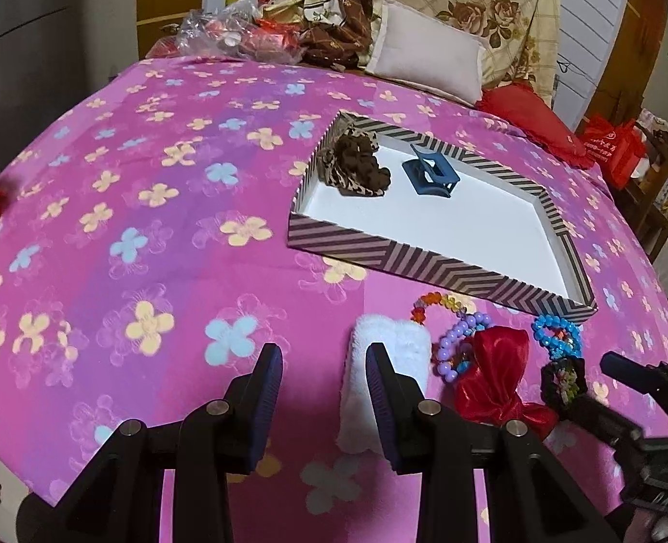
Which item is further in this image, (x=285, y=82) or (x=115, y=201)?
(x=285, y=82)

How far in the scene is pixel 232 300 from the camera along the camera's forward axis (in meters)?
0.205

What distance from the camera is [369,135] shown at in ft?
1.157

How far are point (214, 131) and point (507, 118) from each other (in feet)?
2.599

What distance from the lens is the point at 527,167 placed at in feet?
1.605

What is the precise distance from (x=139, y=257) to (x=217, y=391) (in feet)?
0.440

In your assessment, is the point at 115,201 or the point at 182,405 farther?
the point at 115,201

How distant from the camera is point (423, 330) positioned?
174mm

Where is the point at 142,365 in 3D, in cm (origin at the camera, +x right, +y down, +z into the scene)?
(-12.7, 6.2, 16.1)

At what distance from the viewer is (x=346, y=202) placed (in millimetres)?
290

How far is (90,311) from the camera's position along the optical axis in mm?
172

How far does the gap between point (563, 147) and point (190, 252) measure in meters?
0.944

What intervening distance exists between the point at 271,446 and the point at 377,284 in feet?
0.476

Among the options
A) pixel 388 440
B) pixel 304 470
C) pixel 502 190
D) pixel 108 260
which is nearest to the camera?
pixel 388 440

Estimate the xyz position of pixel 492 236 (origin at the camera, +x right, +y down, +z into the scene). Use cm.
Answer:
(18.2, -4.0, 30.6)

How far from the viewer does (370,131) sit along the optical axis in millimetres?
366

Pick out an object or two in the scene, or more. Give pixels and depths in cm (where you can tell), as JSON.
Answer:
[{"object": "red cushion", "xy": [533, 118], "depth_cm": 65.3}, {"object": "striped tray", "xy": [426, 267], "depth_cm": 22.7}, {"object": "purple bead bracelet", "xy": [458, 342]}, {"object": "brown scrunchie", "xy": [356, 166], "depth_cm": 29.8}, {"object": "blue bead bracelet", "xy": [559, 335]}, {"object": "black scrunchie", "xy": [564, 381], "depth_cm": 18.8}]

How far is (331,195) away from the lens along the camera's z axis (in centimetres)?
29.2
